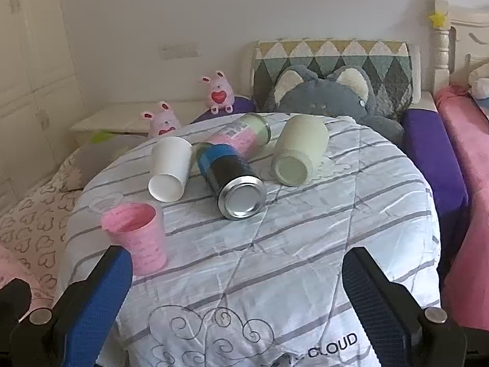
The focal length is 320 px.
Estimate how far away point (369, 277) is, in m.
0.09
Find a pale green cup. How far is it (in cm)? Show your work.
Pixel: (300, 150)
Opposite edges: (274, 144), (324, 156)
Size in the image = √((324 − 274)² + (156 − 144)²) = 51 px
Physical size ≈ 7.6 cm
Depth = focal length × physical size / size in the image = 320 × 7.6 / 51 = 47.7 cm
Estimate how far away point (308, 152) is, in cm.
44.4
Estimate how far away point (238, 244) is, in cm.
37.1
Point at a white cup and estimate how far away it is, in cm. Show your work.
Pixel: (170, 167)
Opposite edges: (151, 166), (189, 173)
Size in the image = √((189 − 151)² + (173 − 166)²) = 39 px
Physical size ≈ 5.8 cm
Depth = focal length × physical size / size in the image = 320 × 5.8 / 39 = 47.6 cm
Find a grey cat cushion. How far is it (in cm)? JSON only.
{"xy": [320, 92], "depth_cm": 111.6}
